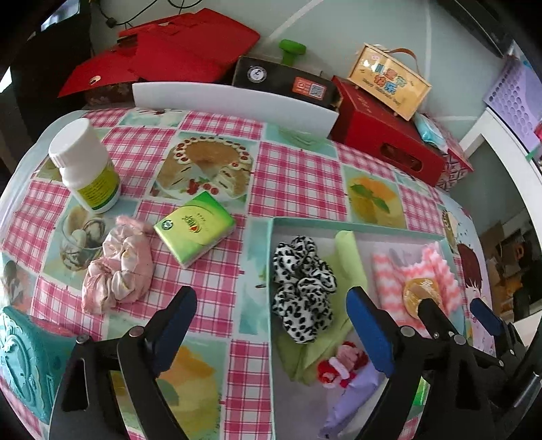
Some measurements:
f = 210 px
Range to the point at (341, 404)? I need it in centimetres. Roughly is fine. 11 cm.
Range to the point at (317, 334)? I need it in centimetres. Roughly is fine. 16 cm.
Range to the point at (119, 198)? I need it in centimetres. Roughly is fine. 19 cm.
